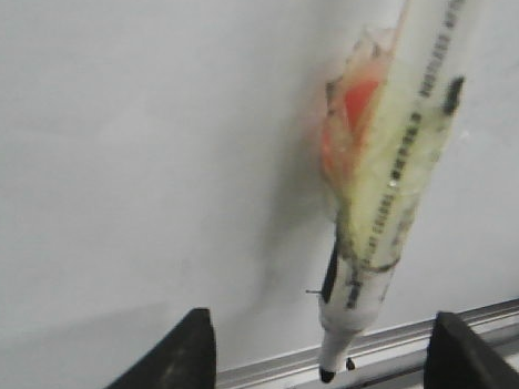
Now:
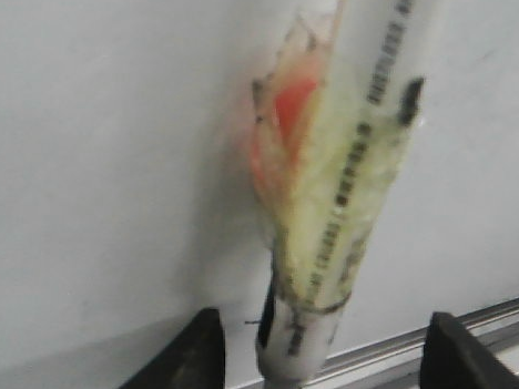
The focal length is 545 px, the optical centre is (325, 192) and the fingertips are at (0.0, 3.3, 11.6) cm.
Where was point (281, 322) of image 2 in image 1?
[342, 279]
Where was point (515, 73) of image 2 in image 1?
out of view
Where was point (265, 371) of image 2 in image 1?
[326, 324]
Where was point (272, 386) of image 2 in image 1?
[332, 337]
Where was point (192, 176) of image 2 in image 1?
[274, 160]
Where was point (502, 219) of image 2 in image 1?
out of view
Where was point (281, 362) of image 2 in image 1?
[340, 315]
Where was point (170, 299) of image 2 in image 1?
[250, 265]
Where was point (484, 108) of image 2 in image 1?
out of view
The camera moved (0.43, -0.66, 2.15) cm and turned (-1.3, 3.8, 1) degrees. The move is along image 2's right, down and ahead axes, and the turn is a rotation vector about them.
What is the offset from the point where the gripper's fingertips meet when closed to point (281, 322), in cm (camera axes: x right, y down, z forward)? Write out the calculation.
In image 1: (342, 279)
Lens distortion: small
With the camera's turn undone = (342, 279) rotated by (1.3, -3.8, -1) degrees = (307, 266)
Shift in y = 266 − 322 = -56 px
Pixels from centre = 266 − 192 = 74 px
Depth = (focal length × move down − pixels from centre × move ahead) ÷ shift = (545 × (-0.66) − 74 × 2.15) ÷ (-56) = (-359.7 − 159.1) ÷ (-56) = -518.8 ÷ (-56) = 9.3 cm
Right of the camera = (x − centre x) × depth ÷ focal length = (281 − 325) × 9.3 ÷ 545 = -0.8 cm
Down from the camera = (y − centre y) × depth ÷ focal length = (322 − 192) × 9.3 ÷ 545 = 2.2 cm
Offset = (right, down, depth) − fingertips = (-0.8, 2.2, 9.3) − (0.0, 3.3, 11.6) = (-0.8, -1.1, -2.3) cm
Would the fingertips close on that exact spot? no
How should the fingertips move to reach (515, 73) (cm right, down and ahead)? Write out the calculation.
In image 1: out of view, so can't triangulate
Estimated depth ≈ 12.8 cm
Right of the camera = (x − centre x) × depth ÷ focal length = (515 − 325) × 12.8 ÷ 545 = 4.5 cm
Down from the camera = (y − centre y) × depth ÷ focal length = (73 − 192) × 12.8 ÷ 545 = -2.8 cm
Offset = (right, down, depth) − fingertips = (4.5, -2.8, 12.8) − (0.0, 3.3, 11.6) = (4.5, -6.1, 1.2) cm
Would the fingertips close on that exact spot? no
